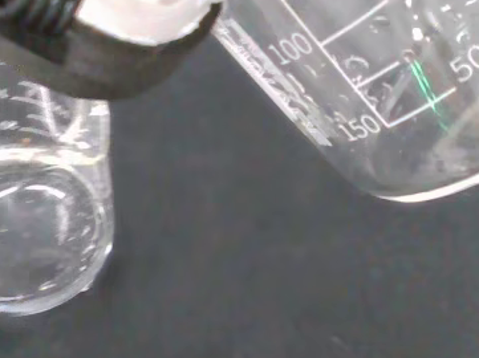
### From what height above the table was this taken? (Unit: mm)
253 millimeters

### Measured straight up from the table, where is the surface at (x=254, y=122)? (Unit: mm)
0 millimeters

